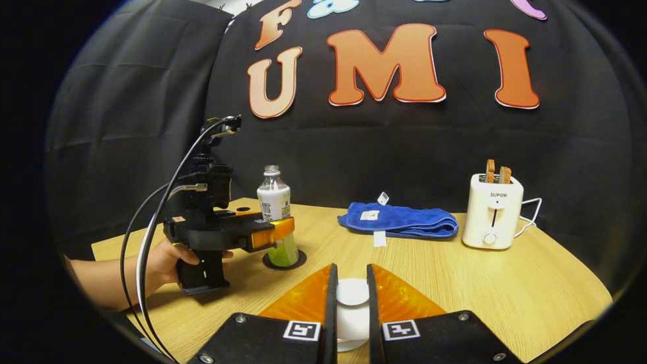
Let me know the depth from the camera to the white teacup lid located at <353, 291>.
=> 11.8 centimetres
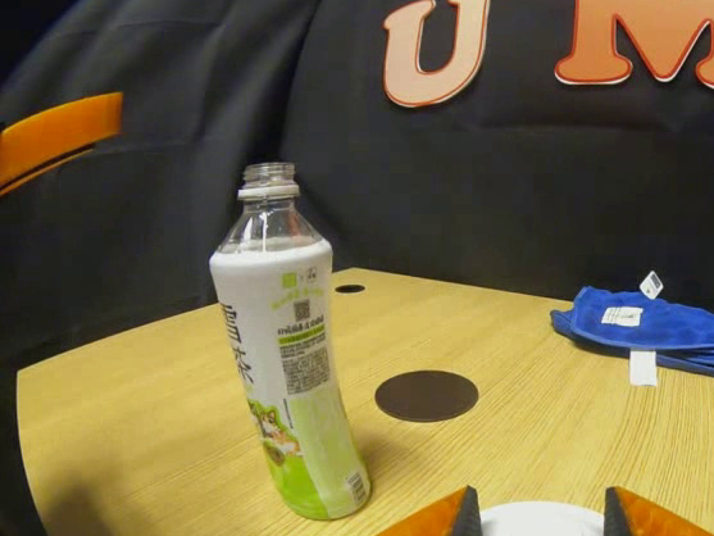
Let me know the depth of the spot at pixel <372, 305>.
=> 66.7 centimetres
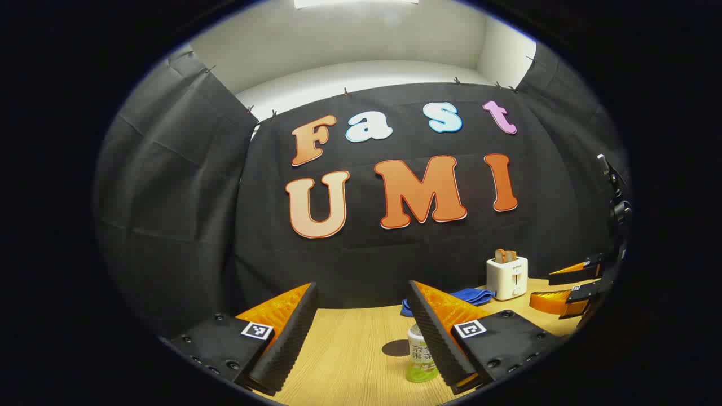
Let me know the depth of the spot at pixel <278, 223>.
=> 76.0 centimetres
